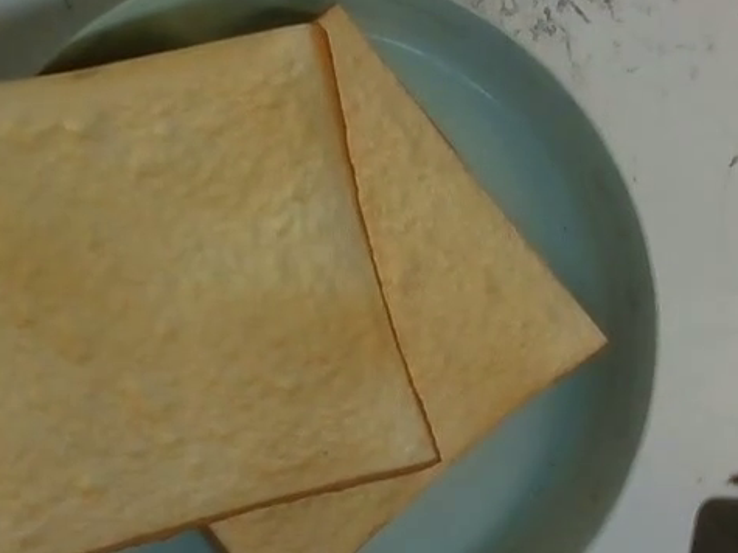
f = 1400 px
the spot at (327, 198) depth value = 13.6 in
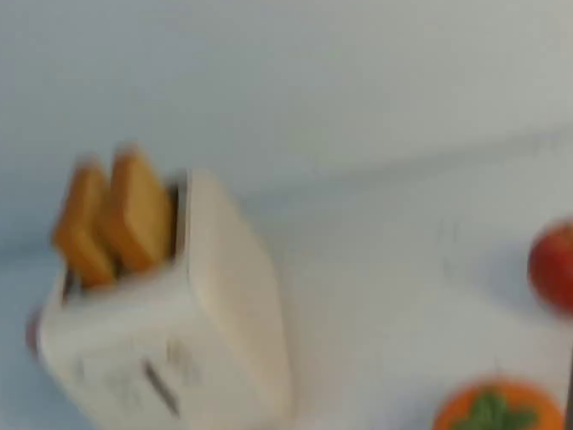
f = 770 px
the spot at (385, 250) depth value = 28.1 in
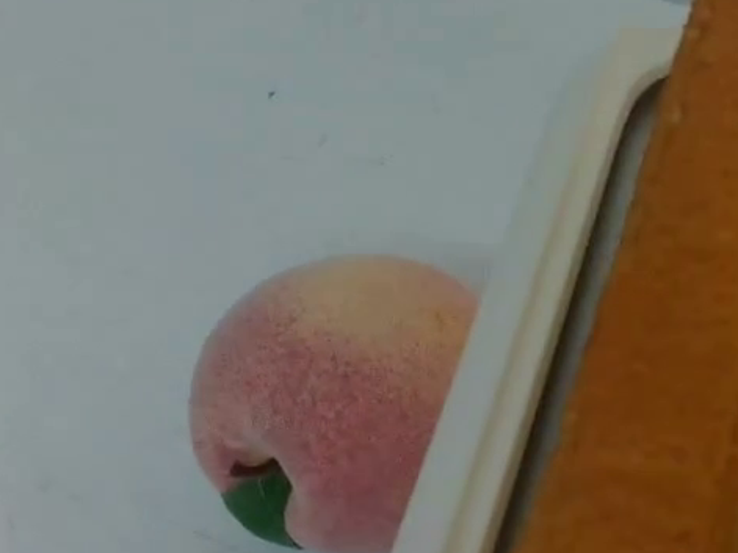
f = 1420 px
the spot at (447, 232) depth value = 18.2 in
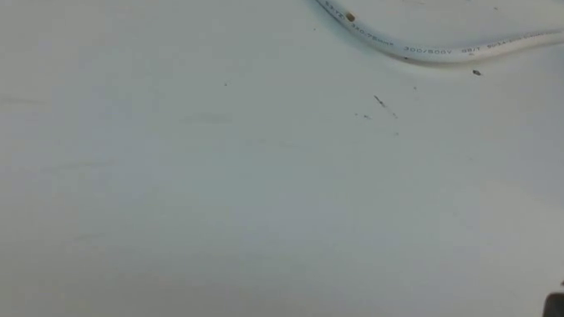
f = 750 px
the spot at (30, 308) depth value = 8.4 in
